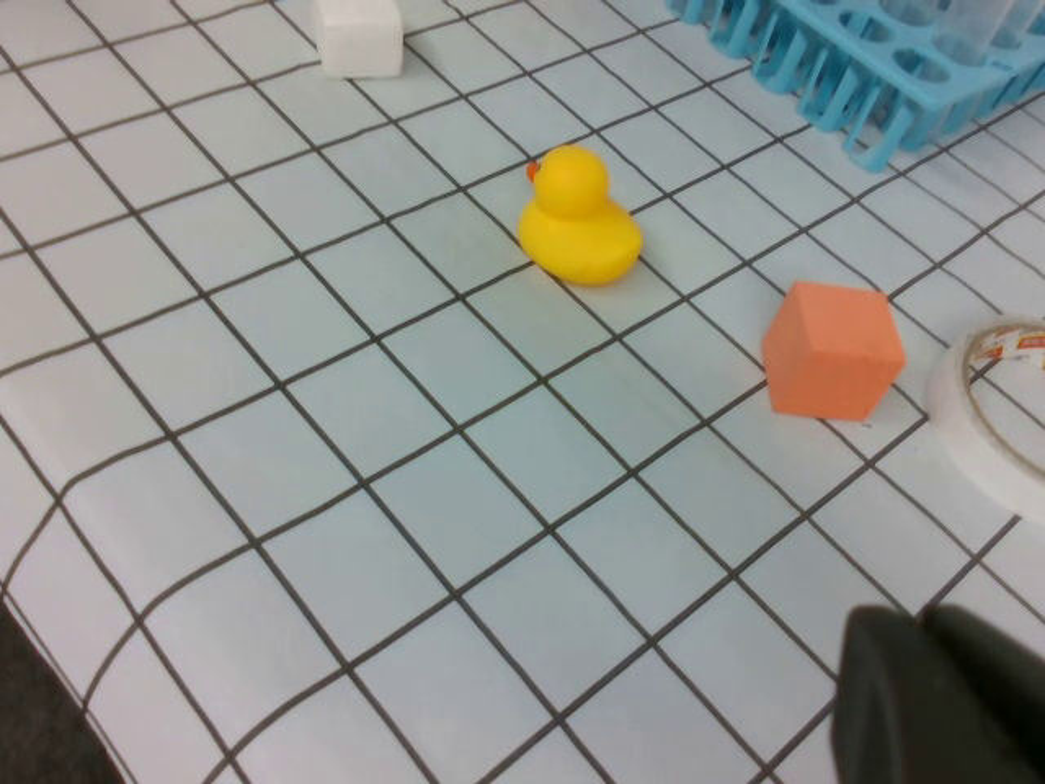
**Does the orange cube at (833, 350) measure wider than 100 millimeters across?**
No

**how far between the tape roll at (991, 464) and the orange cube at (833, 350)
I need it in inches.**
3 inches

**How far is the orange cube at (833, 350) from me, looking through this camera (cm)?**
36 centimeters

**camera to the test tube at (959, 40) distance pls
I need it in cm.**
46 centimeters

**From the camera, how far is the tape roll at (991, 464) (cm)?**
37 centimeters

